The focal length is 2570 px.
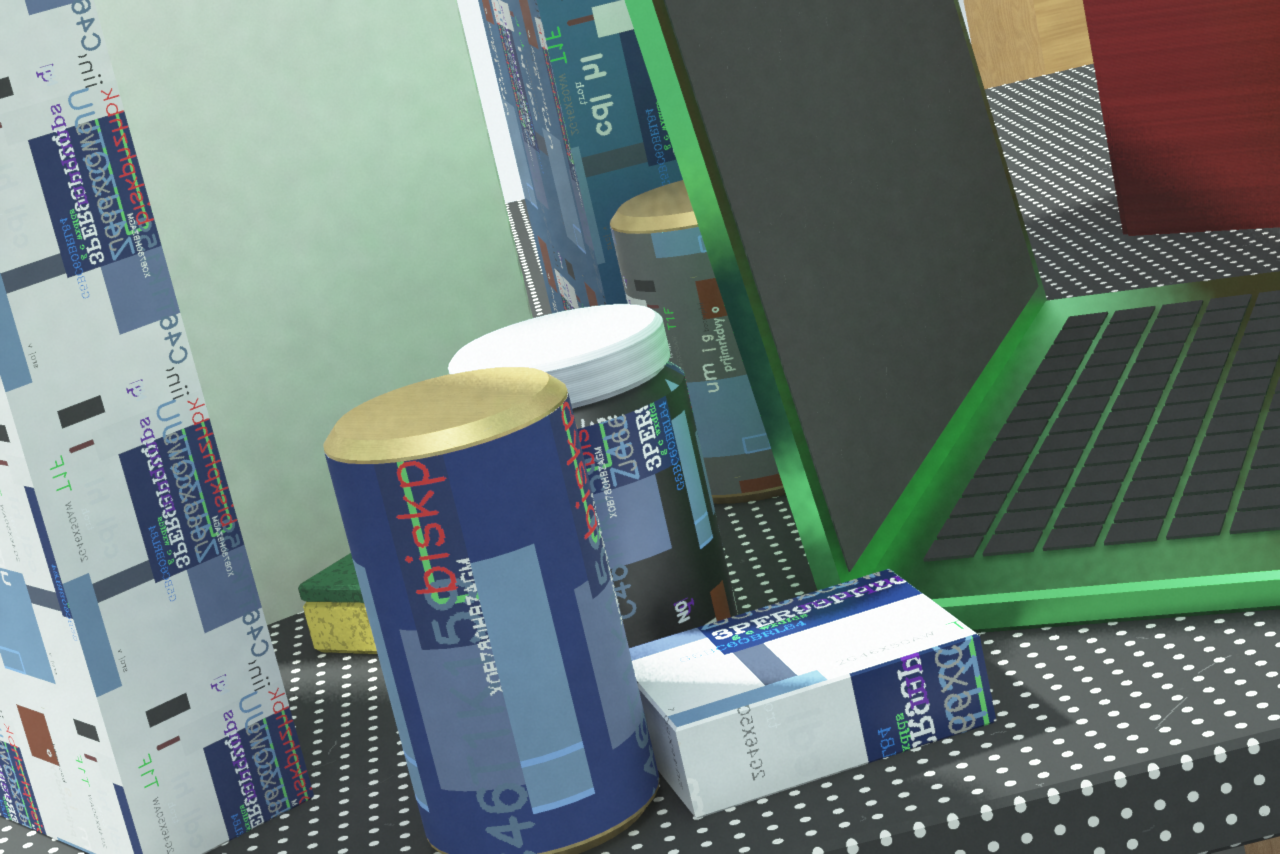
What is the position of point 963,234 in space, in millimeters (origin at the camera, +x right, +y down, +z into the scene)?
(123, -73, 979)

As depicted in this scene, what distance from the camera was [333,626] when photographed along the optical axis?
87.5 centimetres

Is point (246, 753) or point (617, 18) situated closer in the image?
point (246, 753)

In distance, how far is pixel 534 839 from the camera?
677 millimetres

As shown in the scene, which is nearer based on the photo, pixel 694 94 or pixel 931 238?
pixel 694 94

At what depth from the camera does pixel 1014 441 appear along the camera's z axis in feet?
2.95

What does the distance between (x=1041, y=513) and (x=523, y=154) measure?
41.1 centimetres

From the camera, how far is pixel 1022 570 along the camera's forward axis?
779 mm

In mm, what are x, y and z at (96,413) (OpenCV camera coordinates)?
(-149, -4, 706)

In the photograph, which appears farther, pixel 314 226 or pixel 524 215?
pixel 524 215

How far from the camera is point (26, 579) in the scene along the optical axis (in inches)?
28.42

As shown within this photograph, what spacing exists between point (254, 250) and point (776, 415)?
0.762 feet

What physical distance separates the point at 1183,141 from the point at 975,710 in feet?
1.74

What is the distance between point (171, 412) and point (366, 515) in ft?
0.29

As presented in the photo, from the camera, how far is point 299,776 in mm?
757

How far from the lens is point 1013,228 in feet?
3.44

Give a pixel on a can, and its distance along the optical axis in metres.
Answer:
(494,612), 0.660 metres

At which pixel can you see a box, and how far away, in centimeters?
(808, 690), 68.8 centimeters

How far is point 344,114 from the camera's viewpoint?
91.6cm
